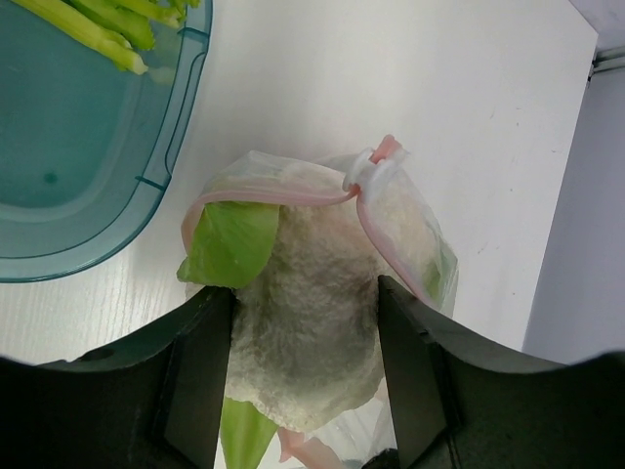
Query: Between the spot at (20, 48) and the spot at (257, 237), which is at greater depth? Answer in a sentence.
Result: Between the spot at (20, 48) and the spot at (257, 237), the object deeper in the scene is the spot at (20, 48).
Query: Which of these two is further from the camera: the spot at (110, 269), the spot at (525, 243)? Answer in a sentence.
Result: Between the spot at (110, 269) and the spot at (525, 243), the object deeper in the scene is the spot at (525, 243).
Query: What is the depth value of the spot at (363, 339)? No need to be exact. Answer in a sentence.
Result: The spot at (363, 339) appears at a camera distance of 14cm.
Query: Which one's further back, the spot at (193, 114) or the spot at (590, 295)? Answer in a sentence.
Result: Of the pair the spot at (193, 114) and the spot at (590, 295), the one farther out is the spot at (590, 295).
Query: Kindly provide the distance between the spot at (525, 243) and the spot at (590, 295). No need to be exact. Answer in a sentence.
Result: The vector from the spot at (525, 243) to the spot at (590, 295) has a length of 17cm.
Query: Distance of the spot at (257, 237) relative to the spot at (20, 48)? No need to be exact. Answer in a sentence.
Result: The segment joining the spot at (20, 48) and the spot at (257, 237) has a length of 26cm.
